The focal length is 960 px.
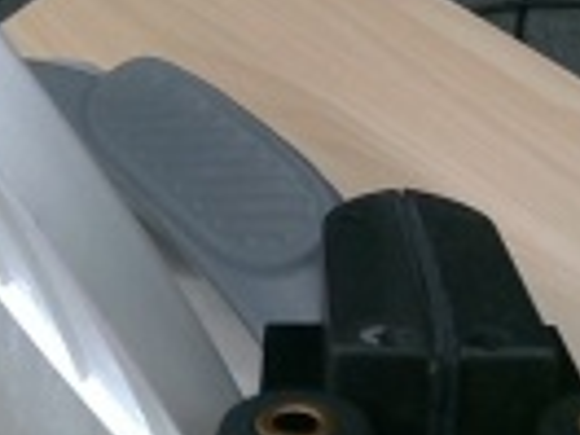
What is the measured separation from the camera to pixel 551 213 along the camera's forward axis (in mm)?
446

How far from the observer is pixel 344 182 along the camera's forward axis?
18.99 inches

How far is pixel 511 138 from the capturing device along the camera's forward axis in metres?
0.472

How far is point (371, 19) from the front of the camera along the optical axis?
53.5cm

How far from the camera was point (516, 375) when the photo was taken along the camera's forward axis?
0.252 ft

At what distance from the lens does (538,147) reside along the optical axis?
46.5 cm

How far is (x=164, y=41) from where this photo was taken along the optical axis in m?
0.564

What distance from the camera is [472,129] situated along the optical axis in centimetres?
48.1

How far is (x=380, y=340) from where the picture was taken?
7.9 cm
